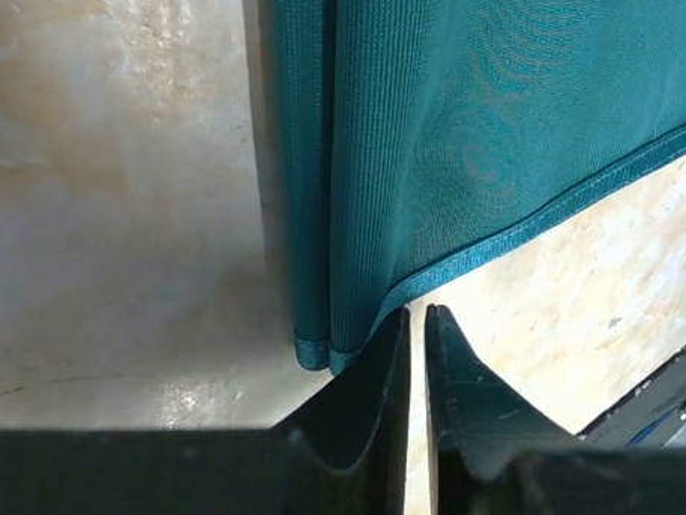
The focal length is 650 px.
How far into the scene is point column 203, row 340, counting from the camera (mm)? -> It's about 116 mm away.
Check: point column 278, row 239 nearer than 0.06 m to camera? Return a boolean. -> false
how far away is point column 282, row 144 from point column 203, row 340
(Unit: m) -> roughly 0.037 m
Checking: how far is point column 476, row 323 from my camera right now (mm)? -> It's about 178 mm away.
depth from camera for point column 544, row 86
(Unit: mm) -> Maybe 137 mm.
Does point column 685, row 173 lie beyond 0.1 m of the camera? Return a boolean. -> true
